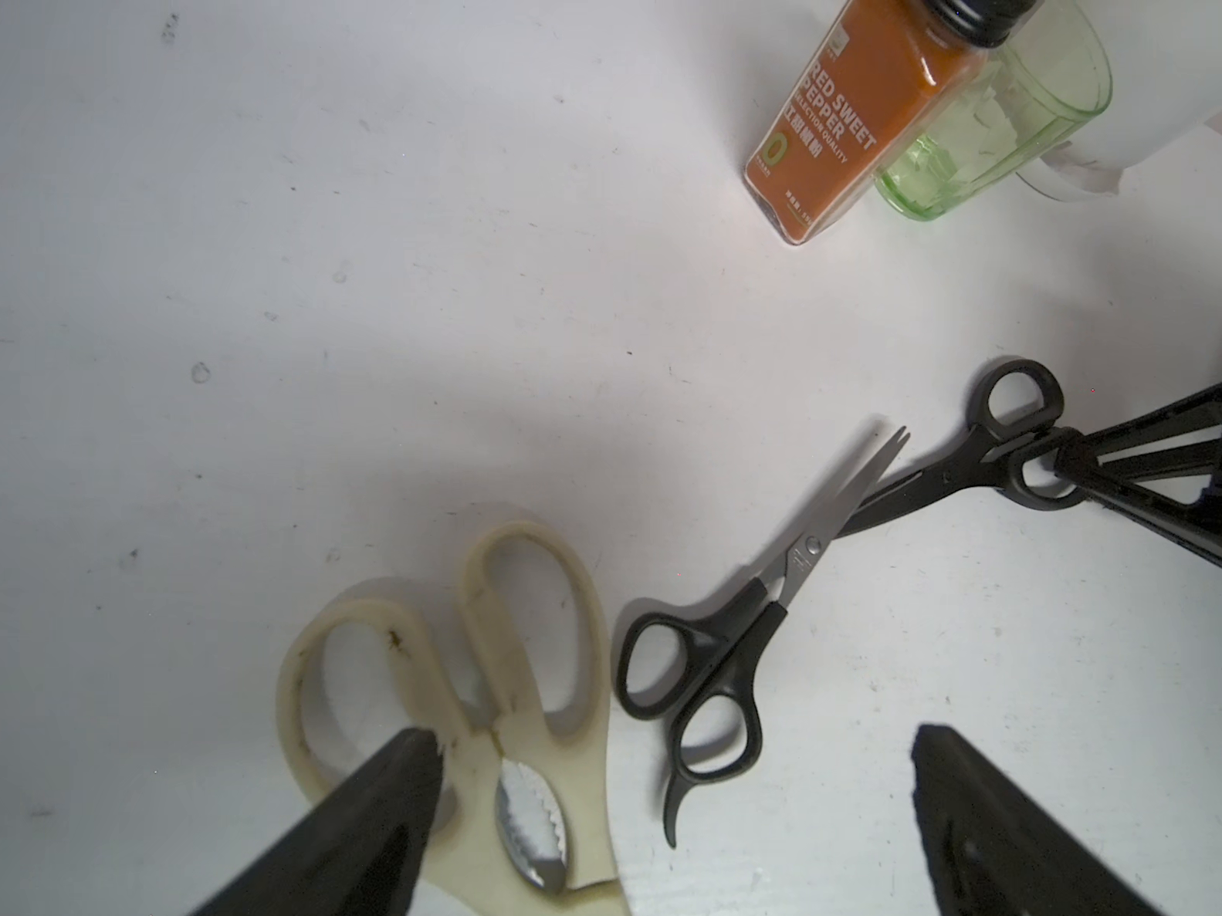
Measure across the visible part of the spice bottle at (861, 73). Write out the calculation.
True span ≈ 4.3 cm
Edges: (825, 39), (920, 128)
Apparent span = √((920 − 825)² + (128 − 39)²) = 130 px
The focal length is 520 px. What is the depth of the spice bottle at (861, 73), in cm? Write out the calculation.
Depth = focal length × true span ÷ apparent span = 520 × 4.3 ÷ 130 = 17.2 cm
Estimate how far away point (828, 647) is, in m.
0.20
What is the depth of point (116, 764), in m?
0.12
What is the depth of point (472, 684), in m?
0.15
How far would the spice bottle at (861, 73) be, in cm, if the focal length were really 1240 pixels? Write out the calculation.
Depth = focal length × true span ÷ apparent span = 1240 × 4.3 ÷ 130 = 41.0 cm
